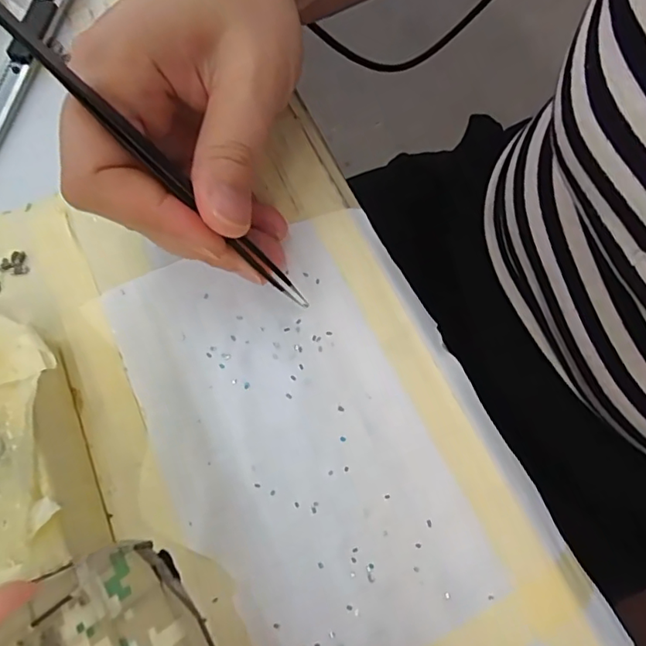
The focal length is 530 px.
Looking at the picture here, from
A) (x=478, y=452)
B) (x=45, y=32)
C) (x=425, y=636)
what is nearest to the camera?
(x=425, y=636)

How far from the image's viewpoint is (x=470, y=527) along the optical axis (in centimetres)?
17.4

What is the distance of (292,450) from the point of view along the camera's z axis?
18.5 centimetres

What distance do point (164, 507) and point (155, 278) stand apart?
0.275 ft

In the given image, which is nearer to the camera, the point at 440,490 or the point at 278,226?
the point at 440,490

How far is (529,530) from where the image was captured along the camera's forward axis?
175 mm

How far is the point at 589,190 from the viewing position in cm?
21.0

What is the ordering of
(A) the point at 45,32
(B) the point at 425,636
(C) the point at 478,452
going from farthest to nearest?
(A) the point at 45,32
(C) the point at 478,452
(B) the point at 425,636

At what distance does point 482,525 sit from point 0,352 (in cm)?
16.1

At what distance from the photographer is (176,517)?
17.9 cm

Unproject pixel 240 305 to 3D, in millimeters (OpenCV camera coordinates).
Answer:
(-30, -6, 203)

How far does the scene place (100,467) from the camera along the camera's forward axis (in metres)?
0.18

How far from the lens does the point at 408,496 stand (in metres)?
0.18

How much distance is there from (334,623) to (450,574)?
0.04 meters

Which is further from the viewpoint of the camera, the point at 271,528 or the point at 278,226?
the point at 278,226

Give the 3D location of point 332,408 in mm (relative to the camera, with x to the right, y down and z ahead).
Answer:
(4, 31, 189)

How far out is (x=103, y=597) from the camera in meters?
0.09

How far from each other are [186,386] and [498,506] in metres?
0.12

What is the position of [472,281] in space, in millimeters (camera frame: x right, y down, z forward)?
(105, -28, 362)

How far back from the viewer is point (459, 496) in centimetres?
17.8

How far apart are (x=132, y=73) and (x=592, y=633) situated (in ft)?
0.72

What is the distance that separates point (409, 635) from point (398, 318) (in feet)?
0.34

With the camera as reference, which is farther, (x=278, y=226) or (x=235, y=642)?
(x=278, y=226)
